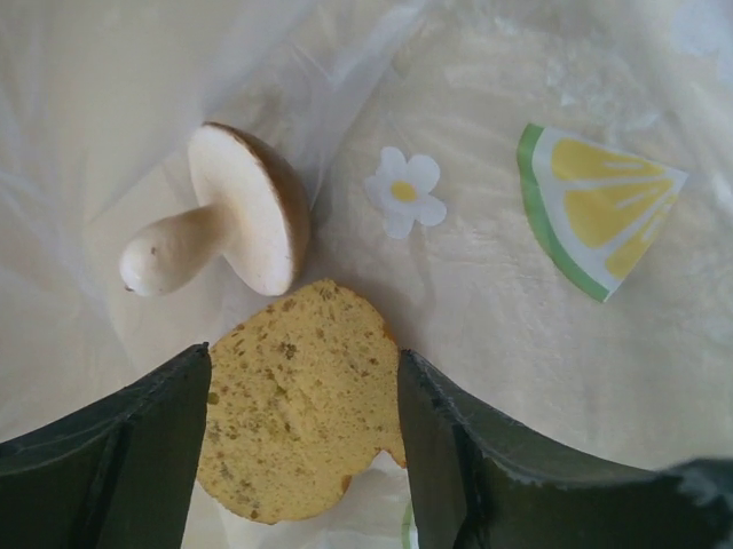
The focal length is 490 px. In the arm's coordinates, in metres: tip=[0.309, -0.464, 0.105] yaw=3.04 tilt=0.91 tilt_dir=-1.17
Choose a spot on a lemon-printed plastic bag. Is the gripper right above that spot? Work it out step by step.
Lemon-printed plastic bag: pixel (600, 193)
Spot straight below the gripper: (391, 327)
Error right in the image ≈ 0.074 m
Error up in the image ≈ 0.055 m
Image right, in the arm's axes = (cos(yaw), sin(yaw)) = (cos(3.04), sin(3.04)) = (-0.995, 0.101)
Image up, in the arm's axes = (-sin(yaw), cos(yaw)) = (-0.101, -0.995)
Move = error right × image right + error up × image up = 0.074 × (-0.995, 0.101) + 0.055 × (-0.101, -0.995) = (-0.079, -0.047) m
Goal = tip + move = (0.309, -0.464) + (-0.079, -0.047) = (0.230, -0.511) m
Length of the move = √((-0.079)² + (-0.047)²) = 0.092 m
Lined up (within 0.02 m)? 0.092 ≥ 0.02, so no
